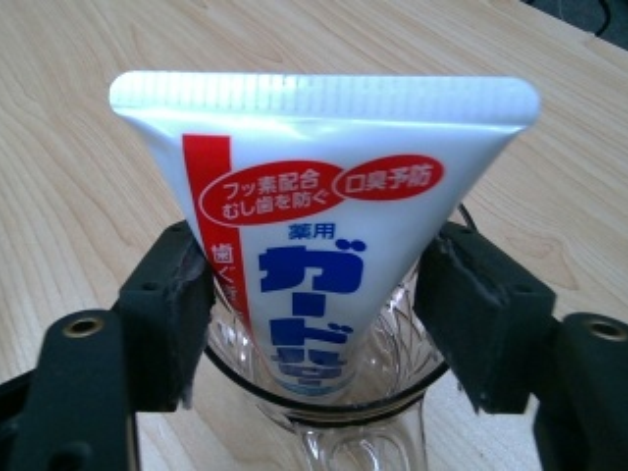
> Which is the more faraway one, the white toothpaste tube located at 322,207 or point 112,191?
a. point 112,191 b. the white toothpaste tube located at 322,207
a
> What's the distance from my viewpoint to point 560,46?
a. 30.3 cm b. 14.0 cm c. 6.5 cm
a
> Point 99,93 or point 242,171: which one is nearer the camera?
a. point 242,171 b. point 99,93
a
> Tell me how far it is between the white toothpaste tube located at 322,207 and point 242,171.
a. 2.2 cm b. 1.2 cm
b
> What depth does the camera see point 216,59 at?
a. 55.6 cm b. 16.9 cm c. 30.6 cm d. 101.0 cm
c
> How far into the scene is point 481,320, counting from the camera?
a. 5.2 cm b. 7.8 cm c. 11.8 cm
b
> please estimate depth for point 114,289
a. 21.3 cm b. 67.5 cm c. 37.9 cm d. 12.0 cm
a
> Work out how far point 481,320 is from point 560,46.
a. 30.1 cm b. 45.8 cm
a
